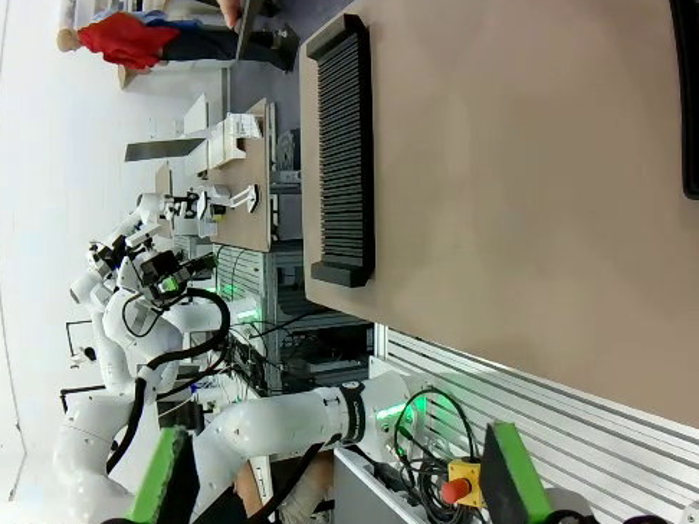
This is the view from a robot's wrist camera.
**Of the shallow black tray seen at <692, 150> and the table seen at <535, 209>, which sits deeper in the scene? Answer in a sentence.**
In terms of distance to the camera, between the shallow black tray seen at <692, 150> and the table seen at <535, 209> the larger belongs to the table.

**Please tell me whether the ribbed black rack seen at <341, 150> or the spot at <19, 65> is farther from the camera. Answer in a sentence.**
As for the ribbed black rack seen at <341, 150> and the spot at <19, 65>, the farther away is the spot at <19, 65>.

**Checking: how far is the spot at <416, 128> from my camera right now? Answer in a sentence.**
Relative to the camera, the spot at <416, 128> sits at a depth of 0.76 metres.

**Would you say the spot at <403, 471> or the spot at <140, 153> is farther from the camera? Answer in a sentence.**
From the camera's viewpoint, the farther of the spot at <403, 471> and the spot at <140, 153> is the spot at <140, 153>.

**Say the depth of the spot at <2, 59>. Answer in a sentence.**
The camera sees the spot at <2, 59> at a depth of 3.80 metres.

